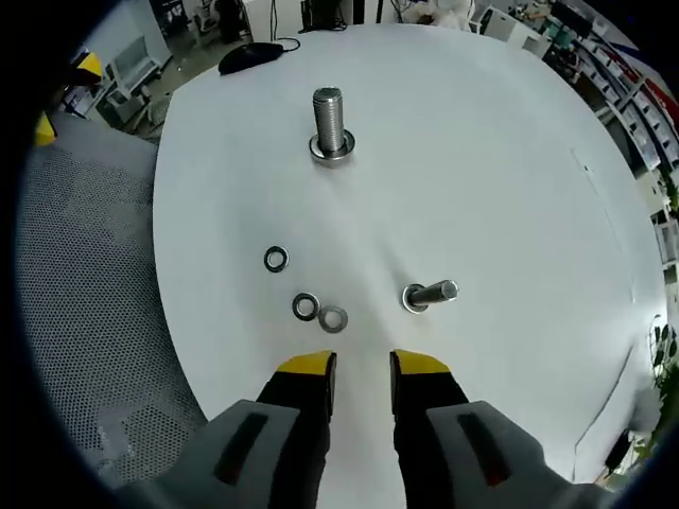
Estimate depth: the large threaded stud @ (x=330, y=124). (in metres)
0.133 m
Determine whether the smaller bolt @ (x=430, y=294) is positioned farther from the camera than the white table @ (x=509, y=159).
No
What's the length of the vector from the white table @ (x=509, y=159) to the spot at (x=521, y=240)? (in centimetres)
10.1 cm
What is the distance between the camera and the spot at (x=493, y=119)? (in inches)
8.3 in
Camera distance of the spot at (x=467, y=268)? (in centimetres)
15.6 cm
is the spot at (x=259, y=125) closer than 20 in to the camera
Yes
